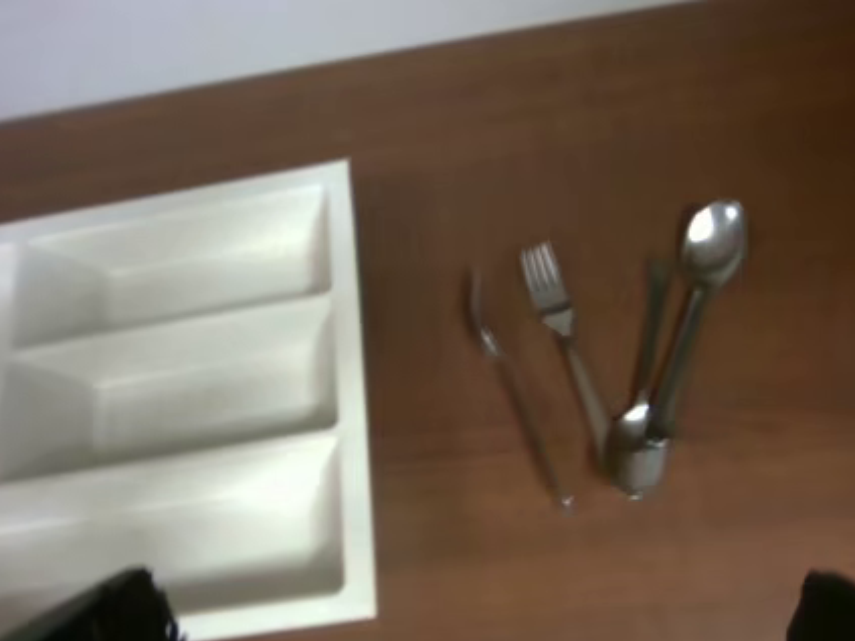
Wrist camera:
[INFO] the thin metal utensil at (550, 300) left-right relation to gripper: right
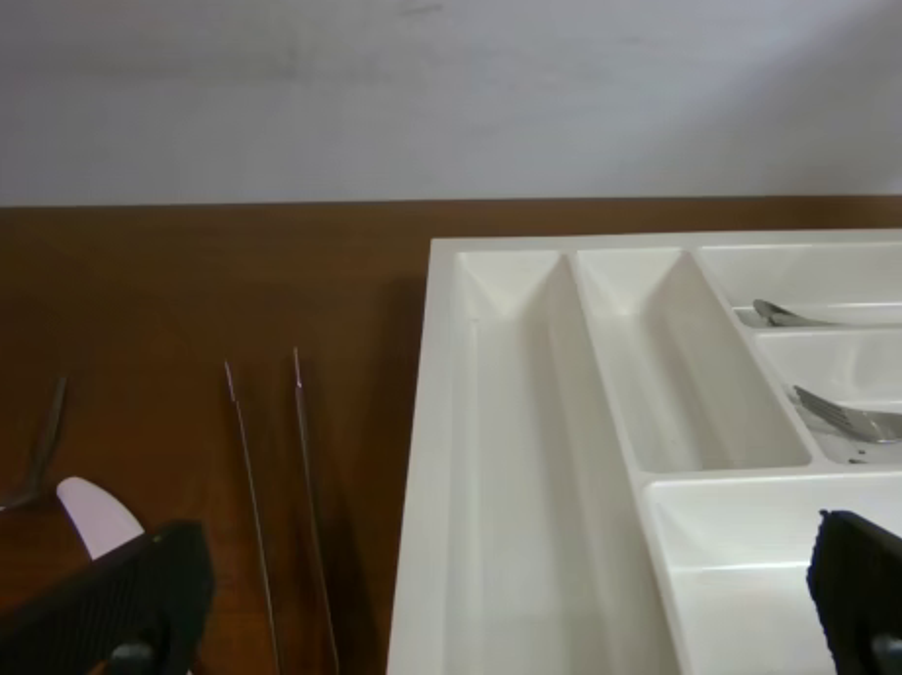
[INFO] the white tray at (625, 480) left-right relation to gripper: right
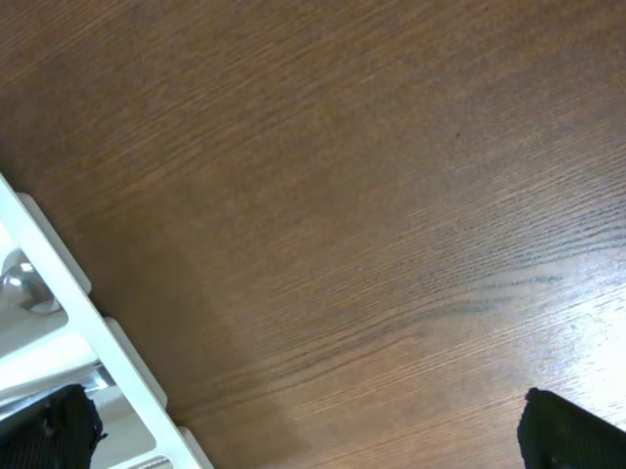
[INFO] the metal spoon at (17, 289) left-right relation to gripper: left
